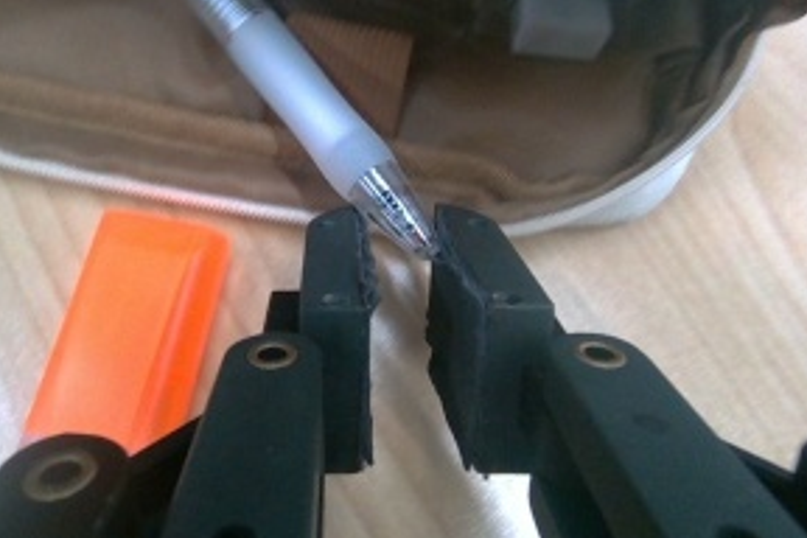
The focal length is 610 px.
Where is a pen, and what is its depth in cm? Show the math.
Position in the image: (312, 113)
Opposite edges: (253, 83), (301, 45)
Apparent size = √((301 - 253)² + (83 - 45)²) = 61 px
Actual size ≈ 1.1 cm
Distance from the camera = focal length × actual size / apparent size = 610 × 1.1 / 61 = 11.0 cm
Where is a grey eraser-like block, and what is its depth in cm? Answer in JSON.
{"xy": [561, 18], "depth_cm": 12.2}
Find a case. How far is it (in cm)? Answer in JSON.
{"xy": [651, 183], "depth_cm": 11.1}
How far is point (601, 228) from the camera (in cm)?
12.3
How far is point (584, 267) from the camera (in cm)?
12.0
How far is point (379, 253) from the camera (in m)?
0.11
